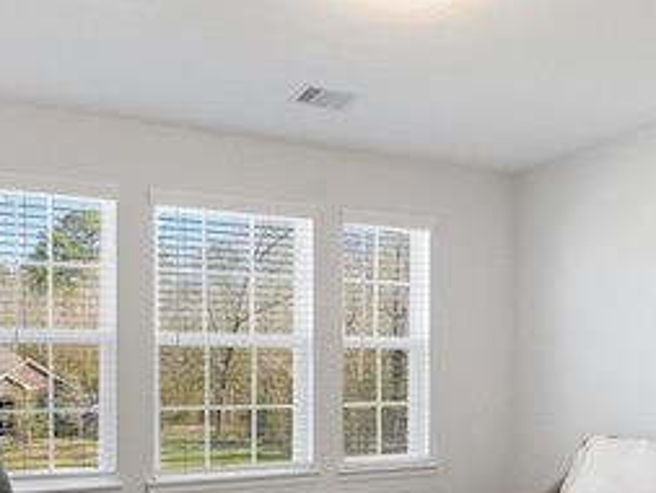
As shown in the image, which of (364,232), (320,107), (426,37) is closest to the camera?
(426,37)

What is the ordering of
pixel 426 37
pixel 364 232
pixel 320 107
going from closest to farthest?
pixel 426 37 → pixel 320 107 → pixel 364 232

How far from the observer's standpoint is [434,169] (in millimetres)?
5053

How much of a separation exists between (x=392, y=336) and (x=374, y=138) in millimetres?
1198

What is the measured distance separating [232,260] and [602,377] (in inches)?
87.6

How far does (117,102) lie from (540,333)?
2853 millimetres

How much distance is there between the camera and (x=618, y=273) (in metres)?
4.42

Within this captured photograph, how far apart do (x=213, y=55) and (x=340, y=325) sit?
5.93ft

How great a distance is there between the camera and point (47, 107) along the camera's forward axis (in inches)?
159

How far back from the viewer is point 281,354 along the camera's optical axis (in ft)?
14.7

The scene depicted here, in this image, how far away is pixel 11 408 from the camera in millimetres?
3820

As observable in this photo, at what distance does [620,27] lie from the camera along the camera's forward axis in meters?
3.13

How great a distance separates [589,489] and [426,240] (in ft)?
6.07

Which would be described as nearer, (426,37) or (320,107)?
(426,37)

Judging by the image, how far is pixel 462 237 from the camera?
508 centimetres

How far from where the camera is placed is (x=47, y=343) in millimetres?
3934

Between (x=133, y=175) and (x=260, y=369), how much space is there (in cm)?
126

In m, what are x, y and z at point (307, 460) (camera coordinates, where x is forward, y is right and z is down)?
(4.42, -0.12, 1.25)

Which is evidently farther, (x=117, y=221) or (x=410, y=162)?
(x=410, y=162)

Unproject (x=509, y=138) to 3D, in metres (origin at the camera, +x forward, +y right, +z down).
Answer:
(4.55, 1.02, -0.58)

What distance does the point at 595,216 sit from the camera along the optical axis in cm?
463

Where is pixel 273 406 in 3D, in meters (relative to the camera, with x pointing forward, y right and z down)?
(4.42, -0.32, 0.93)

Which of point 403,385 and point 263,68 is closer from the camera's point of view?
point 263,68
